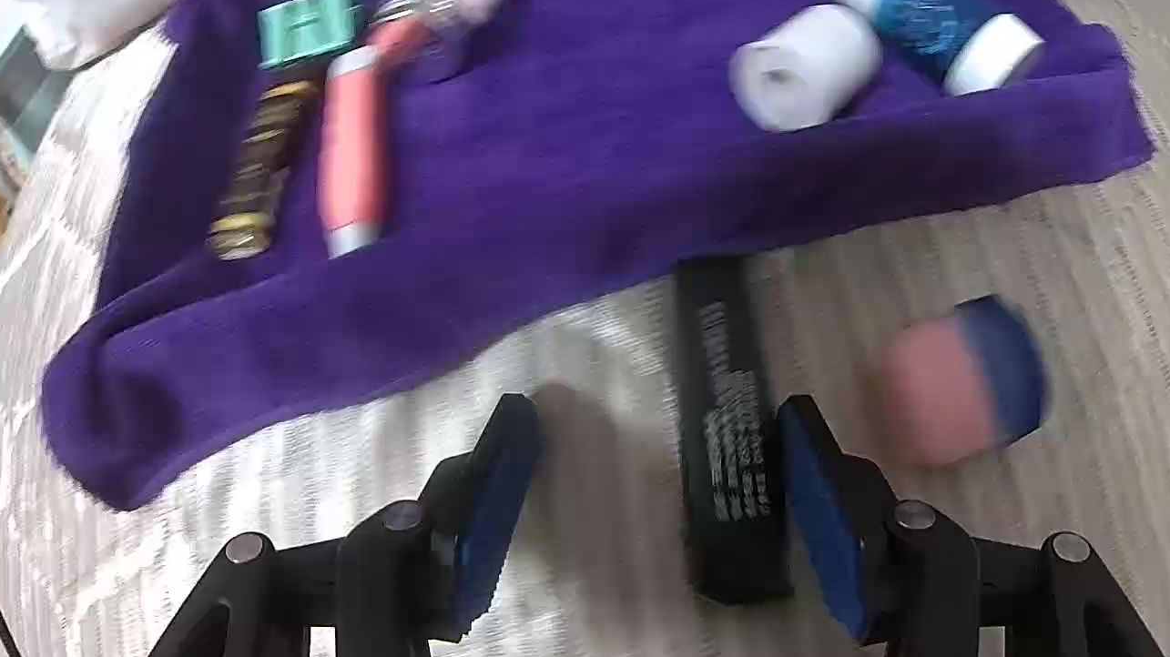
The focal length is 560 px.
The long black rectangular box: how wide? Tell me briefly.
0.8 in wide.
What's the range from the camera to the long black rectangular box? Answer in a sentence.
I'd say 4.2 in.
